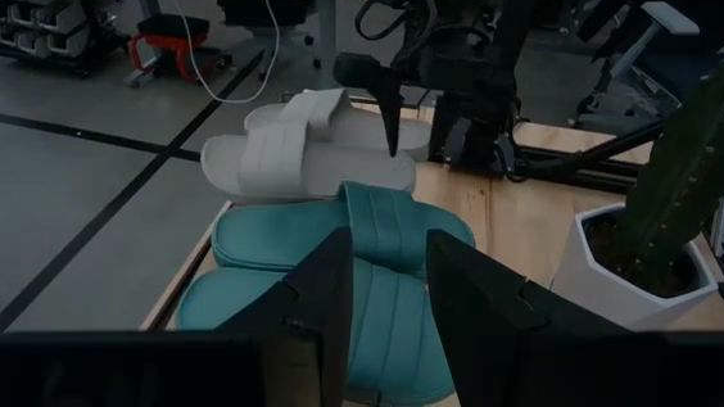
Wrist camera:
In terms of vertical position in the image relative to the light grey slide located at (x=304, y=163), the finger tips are further down.
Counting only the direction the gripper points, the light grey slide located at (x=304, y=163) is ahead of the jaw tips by 36.4 centimeters.
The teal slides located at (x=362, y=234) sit 38.3 centimeters from the camera.
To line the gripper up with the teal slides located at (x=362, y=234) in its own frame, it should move 0.1 centimeters to the left and 12.3 centimeters down.
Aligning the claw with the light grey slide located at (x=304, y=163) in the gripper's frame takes 6.6 centimeters to the left and 9.2 centimeters down.
